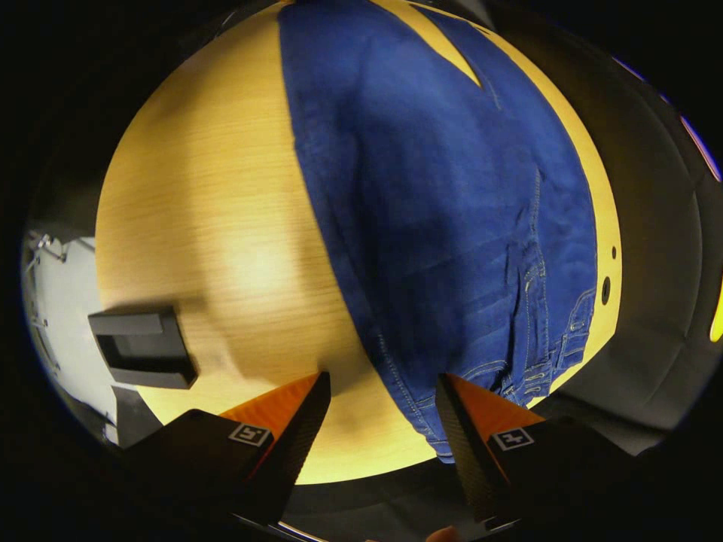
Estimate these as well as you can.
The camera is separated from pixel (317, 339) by 13cm.
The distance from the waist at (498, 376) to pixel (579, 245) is 21cm.
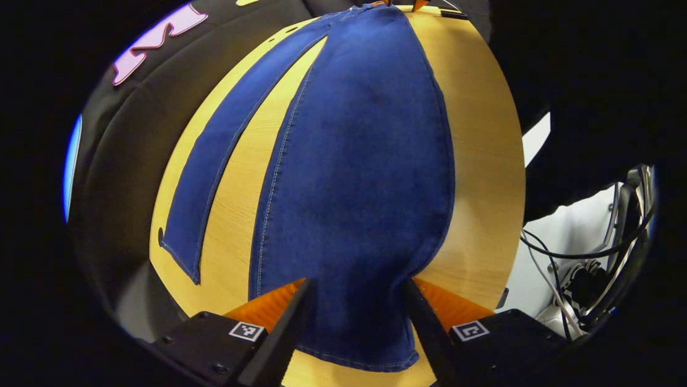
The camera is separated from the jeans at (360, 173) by 14cm.
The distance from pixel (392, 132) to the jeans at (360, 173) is 4cm.
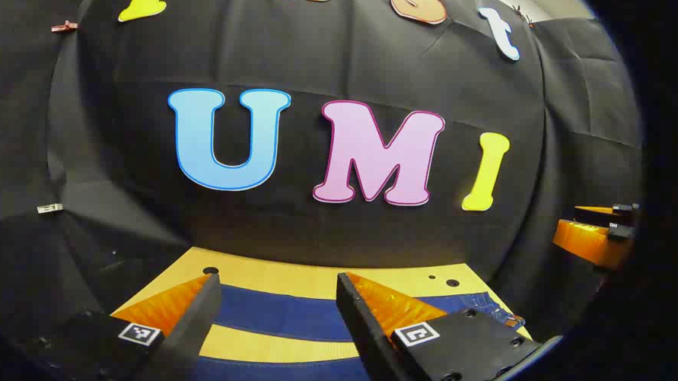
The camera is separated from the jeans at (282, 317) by 52cm.
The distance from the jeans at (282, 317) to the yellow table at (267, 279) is 18cm.
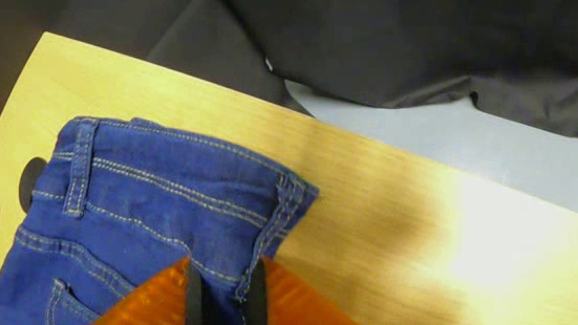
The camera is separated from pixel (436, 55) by 60cm.
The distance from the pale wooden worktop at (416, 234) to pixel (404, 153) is 4cm.
